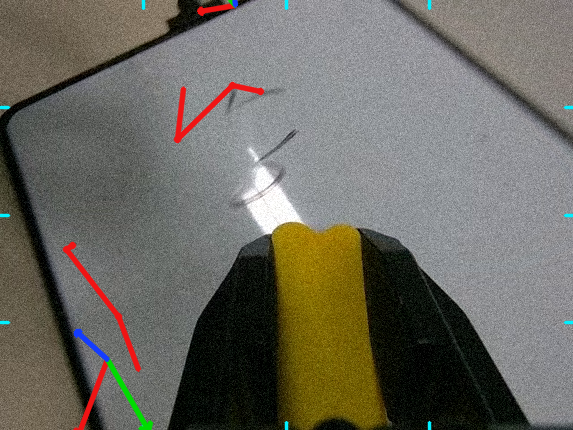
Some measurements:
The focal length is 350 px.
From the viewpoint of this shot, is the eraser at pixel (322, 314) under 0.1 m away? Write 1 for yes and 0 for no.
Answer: 1
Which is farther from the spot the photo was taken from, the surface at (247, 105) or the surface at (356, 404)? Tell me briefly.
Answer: The surface at (247, 105) sits farther back.
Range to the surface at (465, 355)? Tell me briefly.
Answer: 0.060 m.
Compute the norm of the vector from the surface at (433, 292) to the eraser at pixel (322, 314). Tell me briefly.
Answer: Approximately 0.026 m.
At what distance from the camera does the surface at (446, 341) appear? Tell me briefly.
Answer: Maybe 0.061 m.
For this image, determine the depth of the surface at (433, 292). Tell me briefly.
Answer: The camera is 0.069 m from the surface at (433, 292).
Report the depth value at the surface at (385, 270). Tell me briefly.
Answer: Maybe 0.072 m.
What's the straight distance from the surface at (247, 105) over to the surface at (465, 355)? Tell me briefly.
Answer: It's about 0.124 m.
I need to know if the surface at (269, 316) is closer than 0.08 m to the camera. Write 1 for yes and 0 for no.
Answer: 1
